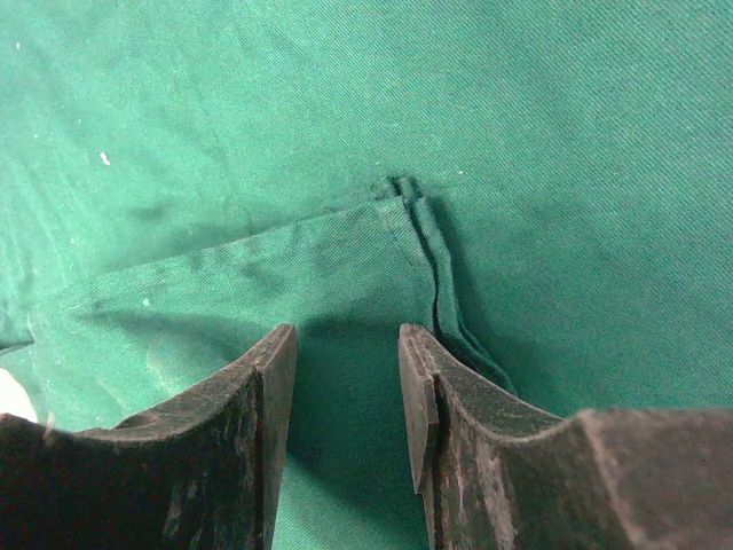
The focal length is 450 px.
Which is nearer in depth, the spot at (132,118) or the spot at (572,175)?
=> spot at (572,175)
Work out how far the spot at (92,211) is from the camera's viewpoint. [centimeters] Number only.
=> 23
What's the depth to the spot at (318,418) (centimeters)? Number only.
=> 16
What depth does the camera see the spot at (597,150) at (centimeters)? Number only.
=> 11
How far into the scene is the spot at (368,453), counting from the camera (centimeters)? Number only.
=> 16
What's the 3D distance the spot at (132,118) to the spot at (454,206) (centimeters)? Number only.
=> 15
